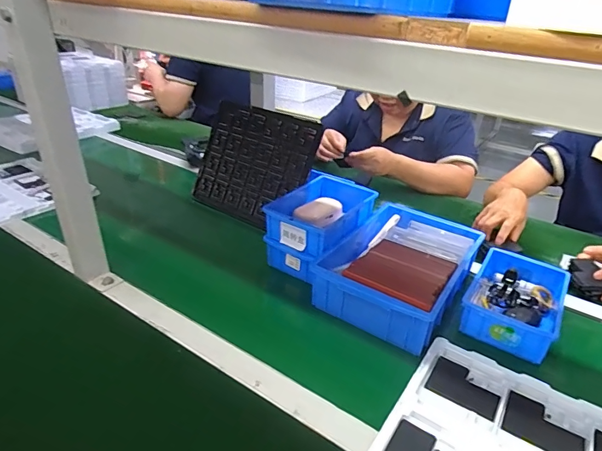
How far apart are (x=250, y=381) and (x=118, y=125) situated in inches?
48.07

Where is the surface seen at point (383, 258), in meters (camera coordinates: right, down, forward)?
(0.140, 0.055, 0.680)

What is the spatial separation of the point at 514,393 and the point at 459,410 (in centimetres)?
8.8

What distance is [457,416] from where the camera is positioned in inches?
19.31

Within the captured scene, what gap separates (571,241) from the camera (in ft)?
2.980

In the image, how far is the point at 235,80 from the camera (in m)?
1.456

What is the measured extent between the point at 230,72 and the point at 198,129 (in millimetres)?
253

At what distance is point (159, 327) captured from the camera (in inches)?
24.56

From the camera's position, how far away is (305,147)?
33.58 inches

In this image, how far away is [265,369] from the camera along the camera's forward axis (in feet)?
1.787

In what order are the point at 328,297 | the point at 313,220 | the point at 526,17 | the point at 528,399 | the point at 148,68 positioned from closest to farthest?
1. the point at 526,17
2. the point at 528,399
3. the point at 328,297
4. the point at 313,220
5. the point at 148,68

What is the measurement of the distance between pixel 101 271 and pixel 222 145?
407 mm

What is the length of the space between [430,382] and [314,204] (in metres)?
0.396

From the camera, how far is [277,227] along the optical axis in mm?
719

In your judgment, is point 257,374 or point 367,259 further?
point 367,259

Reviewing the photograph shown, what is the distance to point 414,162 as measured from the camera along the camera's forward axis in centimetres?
103.2

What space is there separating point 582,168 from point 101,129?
1433mm

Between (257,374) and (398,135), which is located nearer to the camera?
(257,374)

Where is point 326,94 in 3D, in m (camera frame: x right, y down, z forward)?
(0.136, -0.687, 2.131)

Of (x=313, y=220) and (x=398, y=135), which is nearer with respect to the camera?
(x=313, y=220)

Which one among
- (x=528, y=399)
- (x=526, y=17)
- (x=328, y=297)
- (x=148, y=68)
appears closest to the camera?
(x=526, y=17)

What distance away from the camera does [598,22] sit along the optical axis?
0.885 feet

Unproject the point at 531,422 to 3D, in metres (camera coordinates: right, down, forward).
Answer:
(0.290, 0.248, 0.492)
